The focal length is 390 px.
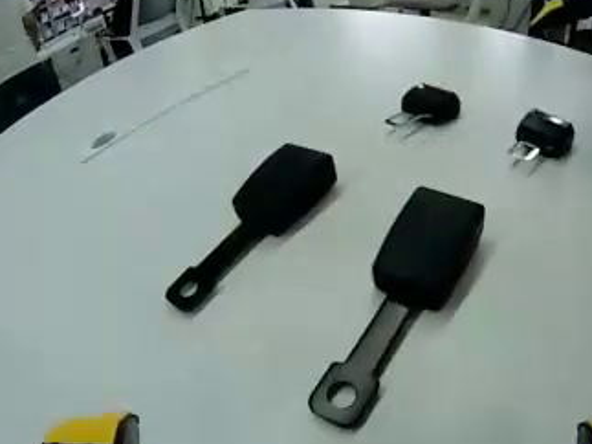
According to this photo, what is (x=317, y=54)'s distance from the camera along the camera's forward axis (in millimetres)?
557

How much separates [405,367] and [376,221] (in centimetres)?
11.1

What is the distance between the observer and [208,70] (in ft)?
1.92

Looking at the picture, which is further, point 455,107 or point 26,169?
point 26,169

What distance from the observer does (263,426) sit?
16.9cm

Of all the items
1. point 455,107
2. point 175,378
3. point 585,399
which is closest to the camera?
point 585,399

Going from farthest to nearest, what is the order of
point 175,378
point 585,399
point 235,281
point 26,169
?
1. point 26,169
2. point 235,281
3. point 175,378
4. point 585,399

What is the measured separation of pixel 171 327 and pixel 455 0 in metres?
2.90

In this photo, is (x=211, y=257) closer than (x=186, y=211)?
Yes

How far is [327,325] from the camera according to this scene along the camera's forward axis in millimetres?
208

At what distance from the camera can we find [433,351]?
0.18 meters

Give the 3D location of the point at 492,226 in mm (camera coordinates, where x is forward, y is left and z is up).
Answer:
(241, -133, -3)

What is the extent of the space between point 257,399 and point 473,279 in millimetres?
141

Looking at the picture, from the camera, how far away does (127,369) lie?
205 millimetres

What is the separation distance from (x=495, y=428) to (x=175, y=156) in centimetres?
35.7

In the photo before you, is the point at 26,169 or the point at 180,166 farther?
the point at 26,169

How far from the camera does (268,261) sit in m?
0.25

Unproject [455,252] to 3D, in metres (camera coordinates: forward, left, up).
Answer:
(0.202, -0.088, -0.017)

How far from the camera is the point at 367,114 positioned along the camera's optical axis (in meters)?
0.38

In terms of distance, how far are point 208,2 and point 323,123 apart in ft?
10.52

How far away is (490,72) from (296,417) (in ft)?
1.55

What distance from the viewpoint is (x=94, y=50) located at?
2331 mm

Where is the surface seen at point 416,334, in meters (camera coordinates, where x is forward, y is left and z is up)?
(0.194, -0.064, -0.060)
